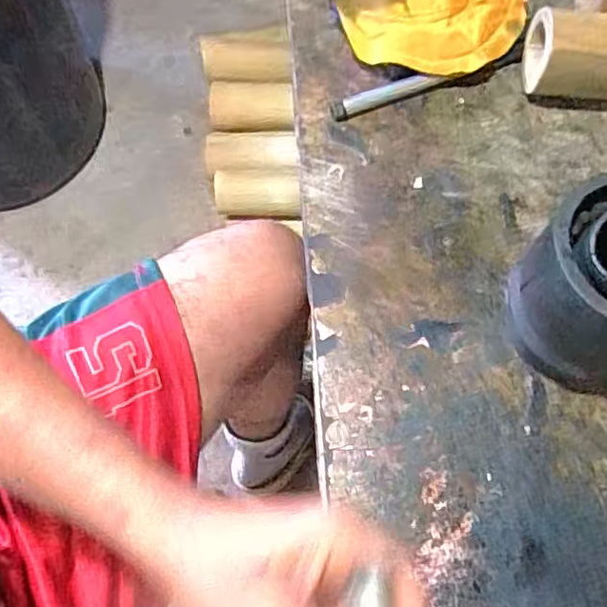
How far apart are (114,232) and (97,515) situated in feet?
2.84

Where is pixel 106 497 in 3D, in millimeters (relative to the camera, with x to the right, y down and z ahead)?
(-89, 89, 277)

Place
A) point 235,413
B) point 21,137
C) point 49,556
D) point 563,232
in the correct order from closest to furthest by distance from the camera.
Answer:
point 563,232, point 49,556, point 235,413, point 21,137

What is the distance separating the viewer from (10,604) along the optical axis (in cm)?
39.0

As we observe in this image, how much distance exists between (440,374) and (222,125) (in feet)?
2.44

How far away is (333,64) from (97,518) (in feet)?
1.35

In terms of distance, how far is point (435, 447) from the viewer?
0.41 m

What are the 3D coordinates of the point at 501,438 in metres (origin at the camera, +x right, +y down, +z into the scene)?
(0.135, 0.093, 0.415)

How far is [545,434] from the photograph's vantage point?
1.364 feet

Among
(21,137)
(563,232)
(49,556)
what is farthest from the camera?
(21,137)

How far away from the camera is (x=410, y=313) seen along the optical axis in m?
0.45

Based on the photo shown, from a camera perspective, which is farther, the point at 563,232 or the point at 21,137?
the point at 21,137

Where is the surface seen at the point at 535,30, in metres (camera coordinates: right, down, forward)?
(0.181, -0.210, 0.516)

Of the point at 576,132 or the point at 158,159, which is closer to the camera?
the point at 576,132

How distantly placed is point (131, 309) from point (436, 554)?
0.915 ft

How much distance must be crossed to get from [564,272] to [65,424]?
278 millimetres

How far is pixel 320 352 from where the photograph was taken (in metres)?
0.44

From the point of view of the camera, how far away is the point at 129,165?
45.29 inches

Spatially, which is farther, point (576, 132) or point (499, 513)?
point (576, 132)

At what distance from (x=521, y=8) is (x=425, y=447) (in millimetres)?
380

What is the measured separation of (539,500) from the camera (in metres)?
0.40

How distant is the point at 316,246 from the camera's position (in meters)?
0.48

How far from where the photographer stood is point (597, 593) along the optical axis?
0.37 meters
